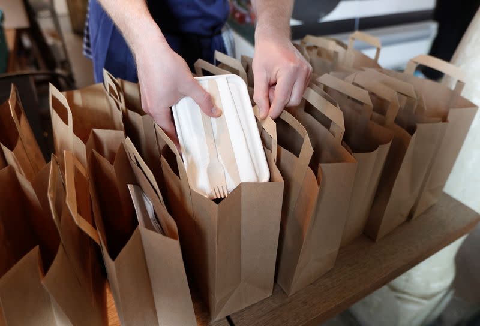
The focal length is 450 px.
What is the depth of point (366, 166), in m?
0.702
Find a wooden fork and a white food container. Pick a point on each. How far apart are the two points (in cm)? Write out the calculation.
Wooden fork: at (213, 162), depth ≈ 70.2 cm
White food container: at (236, 130), depth ≈ 72.9 cm
Gap in the image plane ≈ 6.1 cm
Depth gap = 72.9 - 70.2 = 2.7 cm
Distance = sqrt(gap in the image plane^2 + depth gap^2) = sqrt(6.1^2 + 2.7^2) = 6.7 cm
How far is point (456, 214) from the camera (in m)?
0.913
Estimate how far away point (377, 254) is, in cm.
81.3
